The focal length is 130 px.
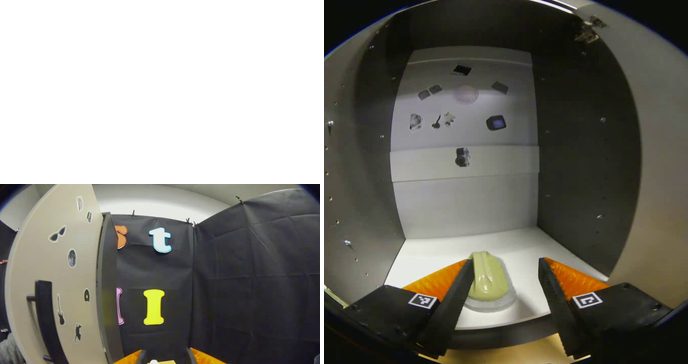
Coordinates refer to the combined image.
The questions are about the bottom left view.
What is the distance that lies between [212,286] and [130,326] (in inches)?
26.76

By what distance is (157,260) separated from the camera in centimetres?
98.3

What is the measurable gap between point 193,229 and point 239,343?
1123 mm

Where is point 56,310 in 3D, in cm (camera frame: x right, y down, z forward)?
(-17.2, 5.9, 15.5)

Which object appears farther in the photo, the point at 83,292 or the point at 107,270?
the point at 107,270

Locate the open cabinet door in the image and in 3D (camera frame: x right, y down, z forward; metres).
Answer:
[65,305], at (-0.179, 0.058, 0.190)

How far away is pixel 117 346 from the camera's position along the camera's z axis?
49.9 cm

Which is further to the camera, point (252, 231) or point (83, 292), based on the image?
point (252, 231)

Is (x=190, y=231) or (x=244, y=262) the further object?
(x=190, y=231)

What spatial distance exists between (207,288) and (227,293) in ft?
0.62

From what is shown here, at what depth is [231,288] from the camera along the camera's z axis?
0.72 meters

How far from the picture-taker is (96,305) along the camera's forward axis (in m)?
0.38

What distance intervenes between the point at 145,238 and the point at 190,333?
966 millimetres

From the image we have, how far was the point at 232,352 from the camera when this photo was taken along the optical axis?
0.58 meters

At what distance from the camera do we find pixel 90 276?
1.124ft

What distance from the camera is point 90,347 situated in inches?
9.78

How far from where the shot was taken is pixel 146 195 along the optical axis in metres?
1.29

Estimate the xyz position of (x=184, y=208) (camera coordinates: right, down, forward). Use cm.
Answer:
(29.4, -93.9, 141.4)
